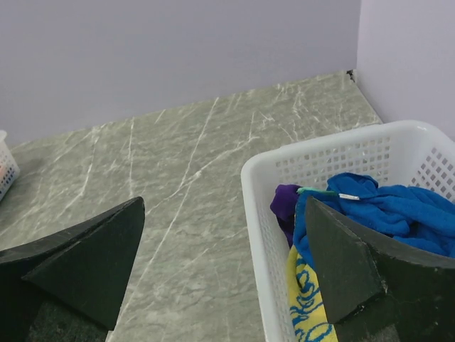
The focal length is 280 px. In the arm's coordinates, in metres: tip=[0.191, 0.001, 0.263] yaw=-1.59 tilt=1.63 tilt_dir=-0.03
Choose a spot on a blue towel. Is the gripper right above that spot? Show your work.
Blue towel: at (416, 216)
Where the gripper would land: (268, 302)
Offset right in the image ~ 0.161 m
Offset up in the image ~ 0.077 m
Image right, in the arm's axes = (cos(yaw), sin(yaw)) = (cos(-1.59), sin(-1.59)) = (-0.019, -1.000)
Image up, in the arm's axes = (-sin(yaw), cos(yaw)) = (1.000, -0.019)
Move = offset right * image right + offset up * image up = 0.161 * (-0.019, -1.000) + 0.077 * (1.000, -0.019) = (0.074, -0.162) m
Target = tip + move = (0.191, 0.001) + (0.074, -0.162) = (0.265, -0.161) m
Distance to move = sqrt(0.074**2 + (-0.162)**2) = 0.178 m
Lined up (within 0.02 m)? 0.178 >= 0.02, so no
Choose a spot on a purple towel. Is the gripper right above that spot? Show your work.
Purple towel: at (285, 199)
Where the gripper would land: (268, 302)
Offset right in the image ~ 0.028 m
Offset up in the image ~ 0.146 m
Image right, in the arm's axes = (cos(yaw), sin(yaw)) = (cos(-1.59), sin(-1.59)) = (-0.019, -1.000)
Image up, in the arm's axes = (-sin(yaw), cos(yaw)) = (1.000, -0.019)
Move = offset right * image right + offset up * image up = 0.028 * (-0.019, -1.000) + 0.146 * (1.000, -0.019) = (0.145, -0.031) m
Target = tip + move = (0.191, 0.001) + (0.145, -0.031) = (0.336, -0.030) m
Distance to move = sqrt(0.145**2 + (-0.031)**2) = 0.148 m
Lined up (within 0.02 m)? 0.148 >= 0.02, so no
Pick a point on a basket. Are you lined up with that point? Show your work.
Basket: at (400, 152)
Where the gripper would land: (268, 302)
Offset right in the image ~ 0.193 m
Offset up in the image ~ 0.195 m
Image right, in the arm's axes = (cos(yaw), sin(yaw)) = (cos(-1.59), sin(-1.59)) = (-0.019, -1.000)
Image up, in the arm's axes = (-sin(yaw), cos(yaw)) = (1.000, -0.019)
Move = offset right * image right + offset up * image up = 0.193 * (-0.019, -1.000) + 0.195 * (1.000, -0.019) = (0.191, -0.197) m
Target = tip + move = (0.191, 0.001) + (0.191, -0.197) = (0.382, -0.196) m
Distance to move = sqrt(0.191**2 + (-0.197)**2) = 0.274 m
Lined up (within 0.02 m)? 0.274 >= 0.02, so no
